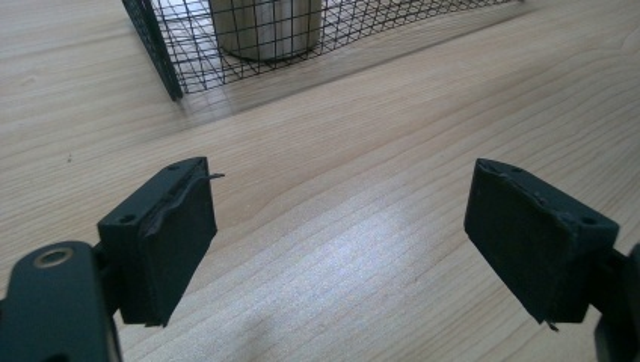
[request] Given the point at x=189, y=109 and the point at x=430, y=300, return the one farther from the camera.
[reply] point at x=189, y=109
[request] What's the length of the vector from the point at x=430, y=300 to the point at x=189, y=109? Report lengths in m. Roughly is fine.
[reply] 0.19
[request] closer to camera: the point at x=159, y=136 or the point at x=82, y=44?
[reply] point at x=159, y=136
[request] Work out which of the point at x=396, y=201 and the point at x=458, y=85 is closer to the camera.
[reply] point at x=396, y=201
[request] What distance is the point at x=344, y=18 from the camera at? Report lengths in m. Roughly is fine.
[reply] 0.30
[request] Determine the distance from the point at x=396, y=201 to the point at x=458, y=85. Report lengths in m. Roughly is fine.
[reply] 0.12
